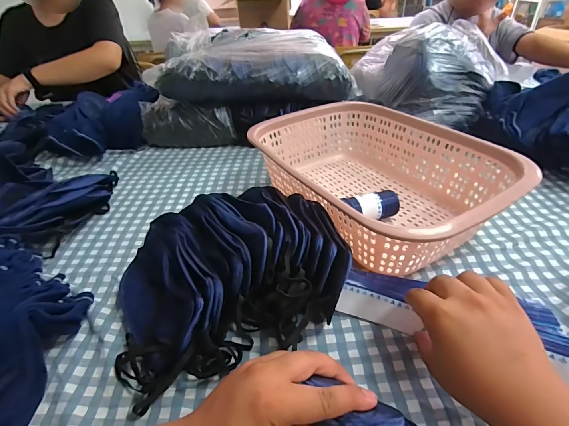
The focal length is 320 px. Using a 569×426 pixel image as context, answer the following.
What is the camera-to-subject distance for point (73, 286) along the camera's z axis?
0.403 metres

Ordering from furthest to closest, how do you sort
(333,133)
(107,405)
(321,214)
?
(333,133), (321,214), (107,405)

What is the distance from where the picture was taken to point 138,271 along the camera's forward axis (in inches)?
15.69

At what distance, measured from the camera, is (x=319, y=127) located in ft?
2.030

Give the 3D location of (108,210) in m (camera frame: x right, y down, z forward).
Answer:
(-0.308, -0.005, 0.552)

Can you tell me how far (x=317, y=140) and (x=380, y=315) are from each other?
38.3cm

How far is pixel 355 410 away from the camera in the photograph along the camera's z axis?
8.50 inches

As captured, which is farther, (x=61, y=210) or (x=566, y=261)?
(x=61, y=210)

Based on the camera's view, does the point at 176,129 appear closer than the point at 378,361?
No

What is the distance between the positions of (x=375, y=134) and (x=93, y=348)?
0.554 metres

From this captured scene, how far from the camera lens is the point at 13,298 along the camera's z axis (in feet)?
0.989

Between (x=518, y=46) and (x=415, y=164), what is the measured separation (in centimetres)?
124.1

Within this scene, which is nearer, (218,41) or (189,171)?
(189,171)

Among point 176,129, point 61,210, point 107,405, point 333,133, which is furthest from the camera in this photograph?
point 176,129

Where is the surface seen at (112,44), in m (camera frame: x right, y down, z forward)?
(-0.577, -0.566, 1.059)

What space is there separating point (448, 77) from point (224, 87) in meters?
0.456

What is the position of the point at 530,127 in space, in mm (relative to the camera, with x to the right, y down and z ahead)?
(492, -171, 630)

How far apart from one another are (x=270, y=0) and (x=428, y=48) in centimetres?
210.9

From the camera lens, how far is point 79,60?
1020 millimetres

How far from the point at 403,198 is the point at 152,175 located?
0.488 m

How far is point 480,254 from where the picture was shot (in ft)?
1.380

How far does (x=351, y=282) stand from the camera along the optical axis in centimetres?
35.5

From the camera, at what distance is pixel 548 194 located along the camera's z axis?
0.530m
